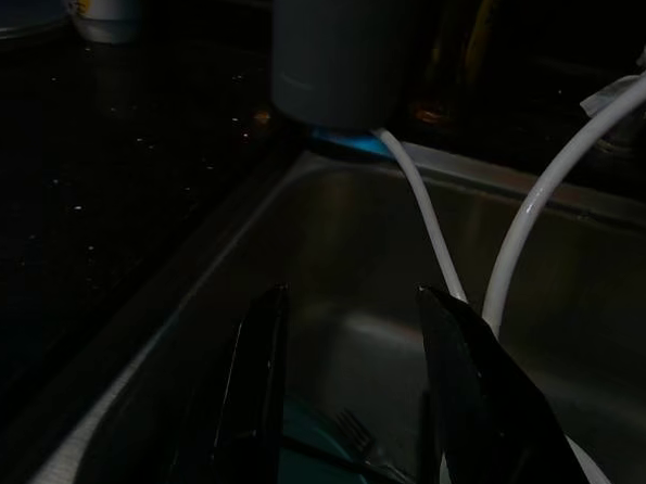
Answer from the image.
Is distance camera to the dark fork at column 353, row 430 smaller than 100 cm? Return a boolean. True
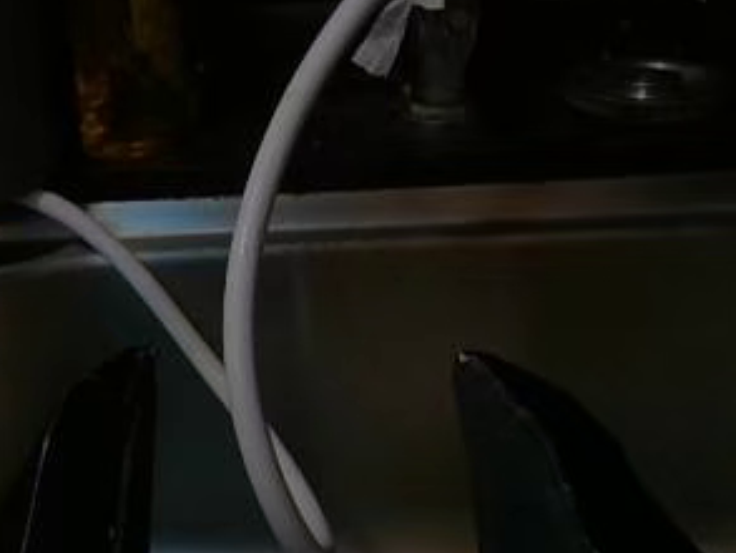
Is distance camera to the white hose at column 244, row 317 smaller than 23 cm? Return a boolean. False
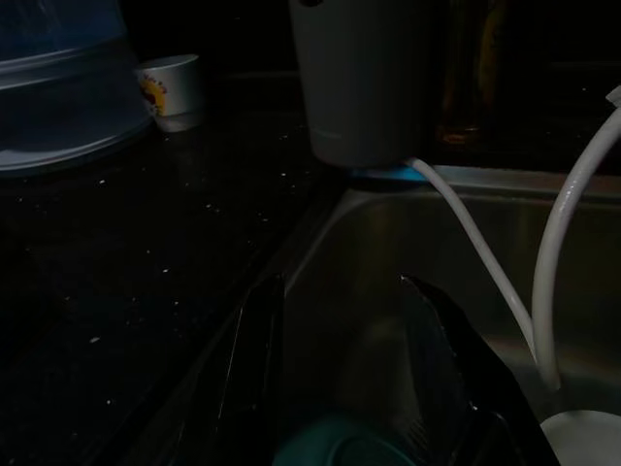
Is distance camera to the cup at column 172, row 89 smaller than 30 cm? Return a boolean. False
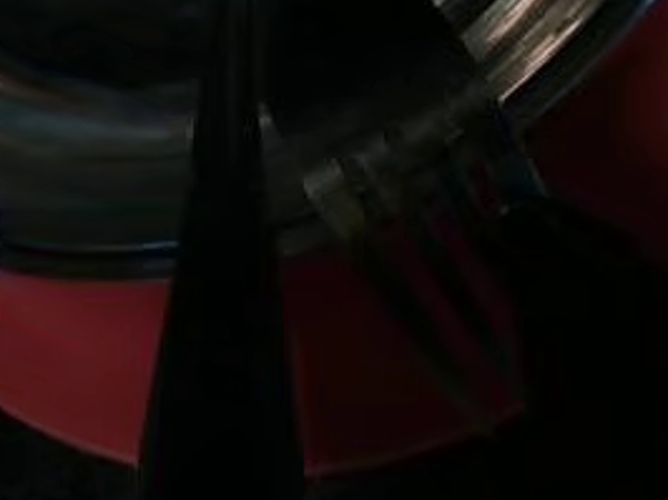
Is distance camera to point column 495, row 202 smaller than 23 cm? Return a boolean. True
